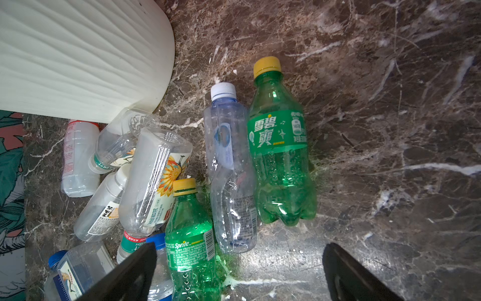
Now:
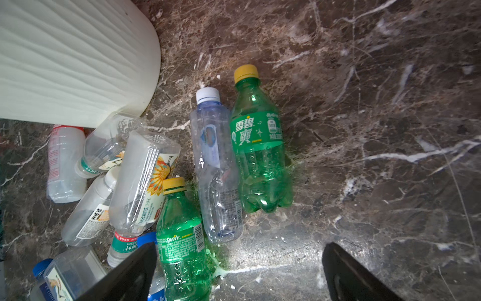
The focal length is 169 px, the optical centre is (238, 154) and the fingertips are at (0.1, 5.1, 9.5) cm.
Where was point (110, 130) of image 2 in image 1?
[121, 126]
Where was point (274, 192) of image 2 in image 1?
[296, 202]
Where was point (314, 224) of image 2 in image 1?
[339, 239]
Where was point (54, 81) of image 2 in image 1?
[64, 74]
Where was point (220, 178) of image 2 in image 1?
[234, 182]
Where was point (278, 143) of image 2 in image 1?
[301, 146]
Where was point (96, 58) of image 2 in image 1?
[108, 51]
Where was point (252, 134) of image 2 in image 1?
[274, 136]
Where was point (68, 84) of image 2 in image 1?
[78, 77]
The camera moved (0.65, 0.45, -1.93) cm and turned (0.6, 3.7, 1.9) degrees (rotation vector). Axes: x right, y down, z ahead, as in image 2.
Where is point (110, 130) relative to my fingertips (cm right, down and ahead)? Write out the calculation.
Same point in image 1: (121, 126)
Lens distortion: small
With the camera's turn undone = (121, 126) rotated by (-0.6, -3.7, -1.9) degrees = (103, 131)
Parallax in x = 103 - 110 = -7 px, too small to triangulate
Estimated depth ~ 25.1 cm
Right of the camera ~ -19.0 cm
Down from the camera ~ -3.4 cm
From the fingertips = (right, down, depth) - fingertips = (-19.0, -3.4, 25.1) - (0.1, 5.1, 9.5) = (-19.1, -8.5, 15.6) cm
Would the fingertips close on that exact spot? no
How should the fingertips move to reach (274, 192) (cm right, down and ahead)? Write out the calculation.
Same point in image 1: (296, 202)
Lens distortion: small
With the camera's turn undone = (296, 202) rotated by (-0.6, -3.7, -1.9) degrees = (286, 201)
Parallax in x = 286 - 274 = 12 px
Pixels from centre = 286 - 238 = 48 px
Depth = (focal length * move right - pixels from centre * move ahead) / parallax = (169 * 0.65 - 48 * (-1.93)) / 12 = (109.85 - (-92.64)) / 12 = 202.49 / 12 = 16.9 cm
Right of the camera ~ 3.7 cm
Down from the camera ~ 3.5 cm
From the fingertips = (right, down, depth) - fingertips = (3.7, 3.5, 16.9) - (0.1, 5.1, 9.5) = (3.6, -1.6, 7.4) cm
Would the fingertips close on that exact spot? no
